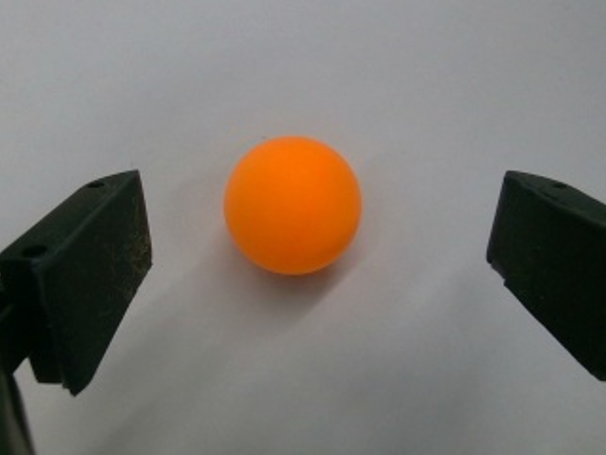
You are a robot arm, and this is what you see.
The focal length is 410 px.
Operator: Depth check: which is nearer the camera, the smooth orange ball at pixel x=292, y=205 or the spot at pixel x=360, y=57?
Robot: Going with the smooth orange ball at pixel x=292, y=205.
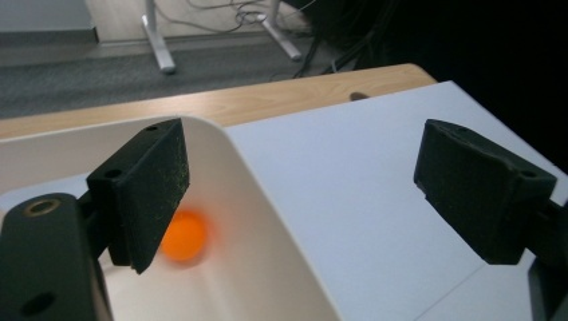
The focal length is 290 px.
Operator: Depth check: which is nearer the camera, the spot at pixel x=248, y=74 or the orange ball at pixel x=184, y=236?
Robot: Going with the orange ball at pixel x=184, y=236.
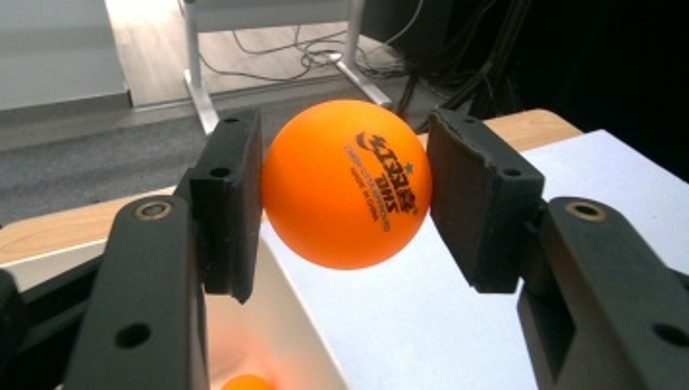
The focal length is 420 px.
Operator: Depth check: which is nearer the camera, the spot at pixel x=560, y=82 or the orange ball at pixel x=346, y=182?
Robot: Going with the orange ball at pixel x=346, y=182.
